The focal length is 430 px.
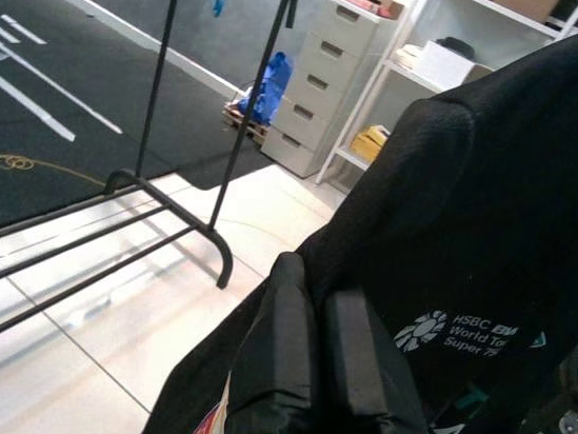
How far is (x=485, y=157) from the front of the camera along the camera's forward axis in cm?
10.5

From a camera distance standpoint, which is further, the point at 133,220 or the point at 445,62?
the point at 445,62

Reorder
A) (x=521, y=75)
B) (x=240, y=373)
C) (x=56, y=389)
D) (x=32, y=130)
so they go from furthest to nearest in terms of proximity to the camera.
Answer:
(x=32, y=130)
(x=56, y=389)
(x=521, y=75)
(x=240, y=373)

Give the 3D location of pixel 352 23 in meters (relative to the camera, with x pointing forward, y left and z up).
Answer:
(1.621, -0.240, 0.736)

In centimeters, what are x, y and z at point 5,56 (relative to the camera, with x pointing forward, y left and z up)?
(167.3, 114.8, 65.1)

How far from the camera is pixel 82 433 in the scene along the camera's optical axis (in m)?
0.747

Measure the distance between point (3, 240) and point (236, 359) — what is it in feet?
3.756

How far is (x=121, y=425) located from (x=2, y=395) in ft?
0.703

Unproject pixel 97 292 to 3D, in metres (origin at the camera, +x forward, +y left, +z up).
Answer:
(0.990, 0.454, -0.179)

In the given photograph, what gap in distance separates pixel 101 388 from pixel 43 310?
193 mm

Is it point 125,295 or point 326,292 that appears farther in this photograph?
point 125,295

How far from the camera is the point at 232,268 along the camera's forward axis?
3.835ft

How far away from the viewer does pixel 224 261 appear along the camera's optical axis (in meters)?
1.155

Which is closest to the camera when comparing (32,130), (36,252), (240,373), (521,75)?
(240,373)

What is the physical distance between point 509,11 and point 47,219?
167.5cm

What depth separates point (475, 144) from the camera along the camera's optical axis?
3.93 inches

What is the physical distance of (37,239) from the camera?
1036 millimetres

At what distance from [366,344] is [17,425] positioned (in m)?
0.873

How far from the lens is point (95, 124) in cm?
155.0

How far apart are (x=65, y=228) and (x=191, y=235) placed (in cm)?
34.9

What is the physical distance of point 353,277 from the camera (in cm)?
8.4

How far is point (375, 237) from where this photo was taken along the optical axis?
0.277 ft

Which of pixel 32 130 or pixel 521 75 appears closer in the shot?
pixel 521 75
